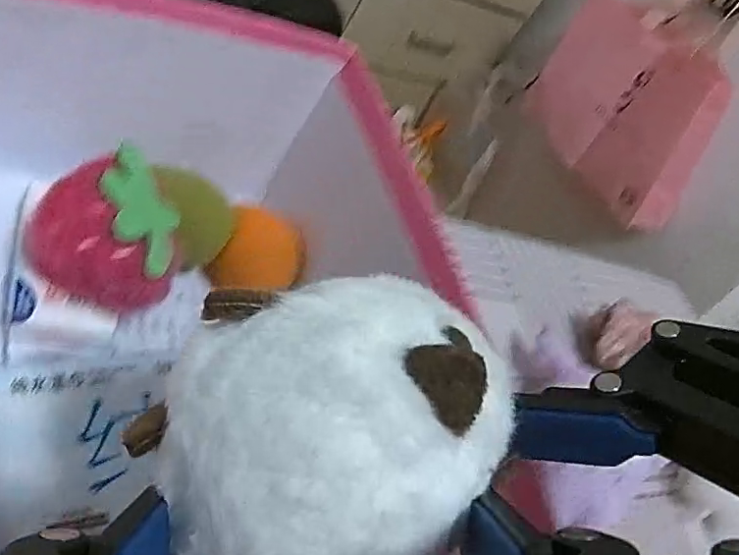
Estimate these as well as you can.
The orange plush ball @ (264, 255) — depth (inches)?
~12.6 in
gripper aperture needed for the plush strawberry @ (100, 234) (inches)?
~2.1 in
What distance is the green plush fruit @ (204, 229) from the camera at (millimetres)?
~303 mm
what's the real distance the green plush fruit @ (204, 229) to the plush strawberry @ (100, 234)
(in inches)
~2.4 in
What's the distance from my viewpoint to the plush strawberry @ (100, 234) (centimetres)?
~25.1 cm
